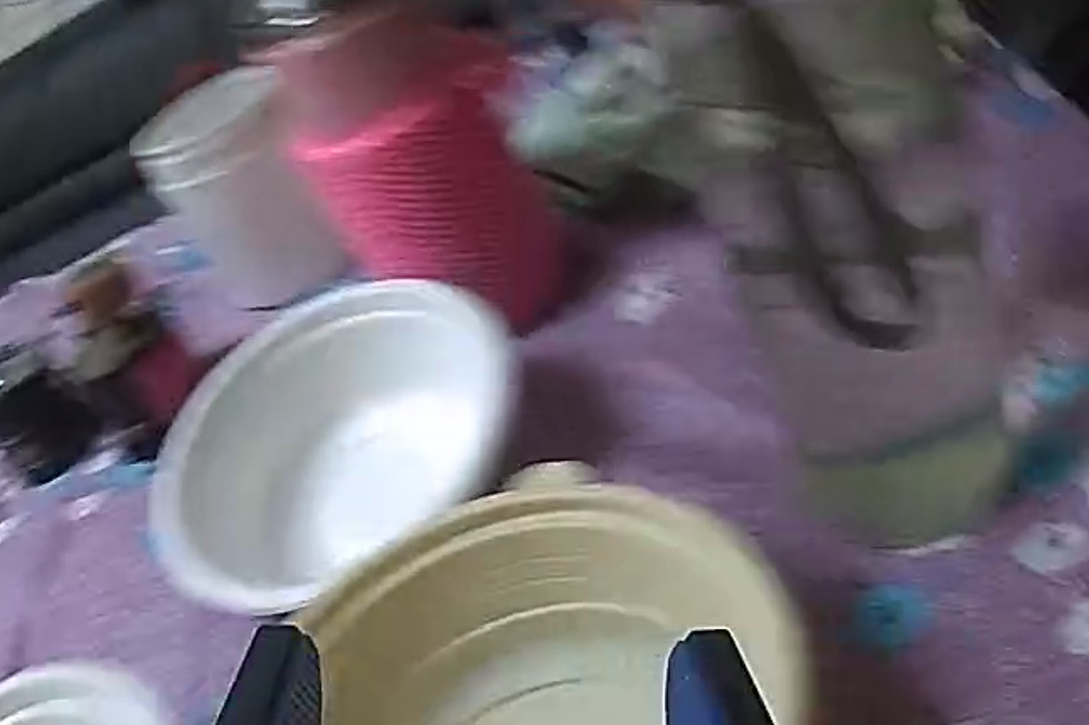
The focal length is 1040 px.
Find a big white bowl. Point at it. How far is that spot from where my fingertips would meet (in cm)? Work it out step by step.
Where the fingertips would meet: pixel (489, 670), depth ~ 12.9 cm
Big white bowl: pixel (372, 401), depth ~ 38.0 cm
Forward = object depth - fingertip depth = 38.0 - 12.9 = 25.1 cm
Right of the fingertips ~ -4.1 cm
Down from the fingertips ~ -3.0 cm
Distance = sqrt(forward**2 + right**2 + down**2) = sqrt(25.1**2 + (-4.1)**2 + (-3.0)**2) = 25.6 cm
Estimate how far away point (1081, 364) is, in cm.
26.3
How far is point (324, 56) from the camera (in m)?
0.345
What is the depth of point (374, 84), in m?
0.351
